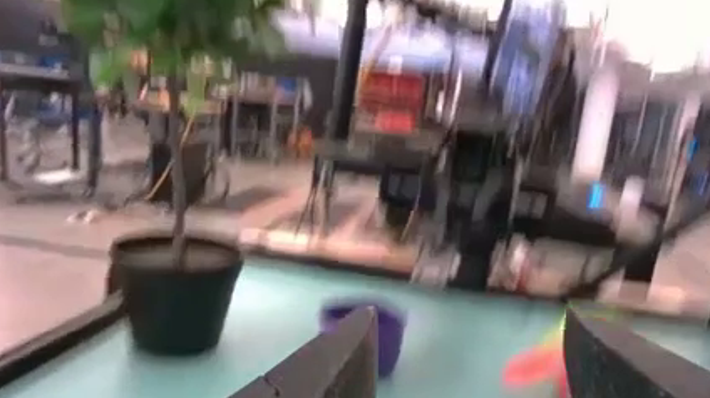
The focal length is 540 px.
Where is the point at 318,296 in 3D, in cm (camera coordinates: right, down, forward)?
(-4.4, 12.6, 69.8)

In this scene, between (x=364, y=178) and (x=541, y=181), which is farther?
(x=364, y=178)

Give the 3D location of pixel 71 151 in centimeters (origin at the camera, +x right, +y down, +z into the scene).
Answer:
(-239.6, -39.3, 498.1)

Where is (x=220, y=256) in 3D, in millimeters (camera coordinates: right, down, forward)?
(-135, 60, 569)

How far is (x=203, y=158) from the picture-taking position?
5.104 metres

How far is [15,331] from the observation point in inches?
95.15

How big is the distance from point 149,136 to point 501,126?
4.834 meters

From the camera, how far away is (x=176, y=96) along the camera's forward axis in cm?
49.5

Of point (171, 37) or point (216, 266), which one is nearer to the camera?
point (171, 37)

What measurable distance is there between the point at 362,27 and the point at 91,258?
2.758 meters

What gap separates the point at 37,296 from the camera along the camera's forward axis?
2780mm

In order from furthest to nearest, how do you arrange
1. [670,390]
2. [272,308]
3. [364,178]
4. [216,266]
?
[364,178] > [272,308] > [216,266] > [670,390]

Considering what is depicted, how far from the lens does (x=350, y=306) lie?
54.9cm

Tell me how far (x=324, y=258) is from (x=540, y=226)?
1.210 ft

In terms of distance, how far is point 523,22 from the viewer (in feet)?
3.575

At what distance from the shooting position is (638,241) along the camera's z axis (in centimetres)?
69.6

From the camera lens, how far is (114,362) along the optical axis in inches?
19.68

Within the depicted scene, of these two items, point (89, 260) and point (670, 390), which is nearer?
point (670, 390)

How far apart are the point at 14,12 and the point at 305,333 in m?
4.807

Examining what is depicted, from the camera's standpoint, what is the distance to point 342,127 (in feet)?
4.175

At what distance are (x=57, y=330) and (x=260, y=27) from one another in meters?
0.331

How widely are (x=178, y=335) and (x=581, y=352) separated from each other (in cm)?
47.4

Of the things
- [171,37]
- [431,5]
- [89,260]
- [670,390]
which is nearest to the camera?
[670,390]
